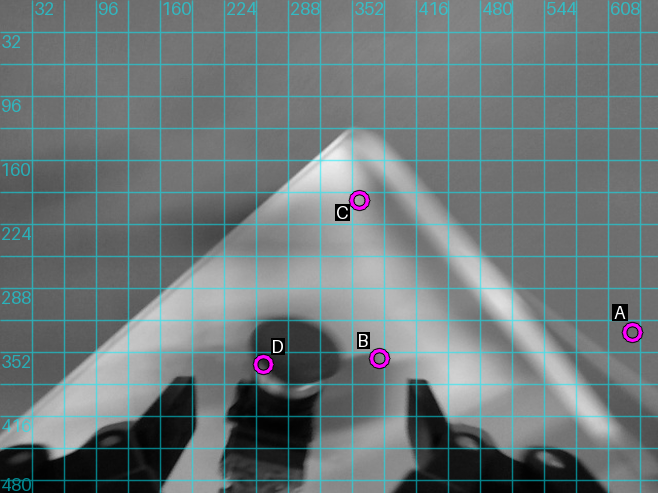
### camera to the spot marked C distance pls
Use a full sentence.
The range from the camera to the spot marked C is 26.3 cm.

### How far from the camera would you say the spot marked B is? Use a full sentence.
The distance from the camera to the spot marked B is 27.9 cm.

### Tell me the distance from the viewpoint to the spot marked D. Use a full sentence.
The spot marked D sits 20.0 cm from the camera.

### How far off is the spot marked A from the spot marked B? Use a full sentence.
From the spot marked B to the spot marked A it is 23.8 cm.

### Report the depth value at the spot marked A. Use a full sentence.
In camera coordinates, the spot marked A has a depth of 34.4 cm.

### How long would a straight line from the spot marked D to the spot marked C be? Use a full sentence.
Going straight from the spot marked D to the spot marked C covers 12.1 cm.

